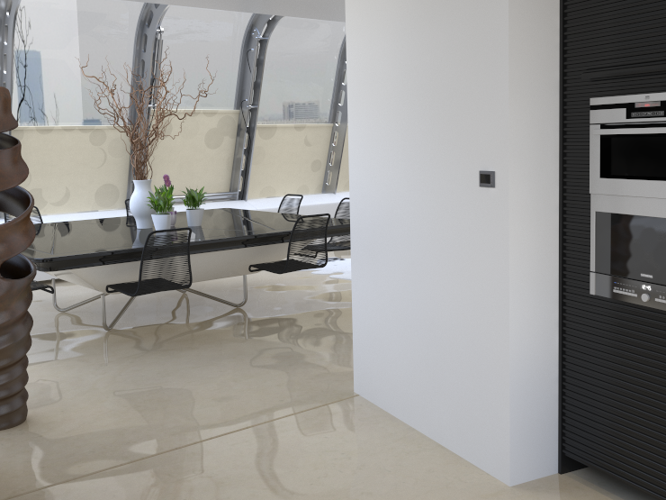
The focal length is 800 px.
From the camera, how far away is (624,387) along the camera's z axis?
322 cm

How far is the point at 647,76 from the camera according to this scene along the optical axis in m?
2.96

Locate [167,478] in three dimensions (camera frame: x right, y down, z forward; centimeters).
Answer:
(-75, 103, 367)

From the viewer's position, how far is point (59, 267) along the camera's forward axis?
555cm

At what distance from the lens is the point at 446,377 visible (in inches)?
152

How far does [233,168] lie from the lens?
1062 cm

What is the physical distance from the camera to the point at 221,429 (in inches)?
168

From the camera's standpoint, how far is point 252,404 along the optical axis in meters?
4.65

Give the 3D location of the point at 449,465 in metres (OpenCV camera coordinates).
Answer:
(0.54, 0.99, 3.73)

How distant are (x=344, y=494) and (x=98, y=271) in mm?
3259

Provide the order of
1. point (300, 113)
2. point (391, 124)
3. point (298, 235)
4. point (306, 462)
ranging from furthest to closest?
point (300, 113), point (298, 235), point (391, 124), point (306, 462)

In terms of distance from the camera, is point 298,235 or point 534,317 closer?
point 534,317

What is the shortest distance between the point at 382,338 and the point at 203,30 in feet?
20.7

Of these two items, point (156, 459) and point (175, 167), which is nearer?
point (156, 459)

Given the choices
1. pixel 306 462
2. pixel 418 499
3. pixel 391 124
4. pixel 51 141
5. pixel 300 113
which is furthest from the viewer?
pixel 300 113

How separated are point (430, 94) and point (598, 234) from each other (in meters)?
1.07

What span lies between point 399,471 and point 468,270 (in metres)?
0.97

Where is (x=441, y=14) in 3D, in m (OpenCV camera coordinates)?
(0.50, -1.09, 3.65)

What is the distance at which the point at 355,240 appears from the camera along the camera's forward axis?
15.2 ft

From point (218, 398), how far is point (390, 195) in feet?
5.32

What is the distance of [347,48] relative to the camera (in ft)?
14.9

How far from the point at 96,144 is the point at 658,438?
7621 millimetres

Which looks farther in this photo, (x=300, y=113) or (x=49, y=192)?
(x=300, y=113)
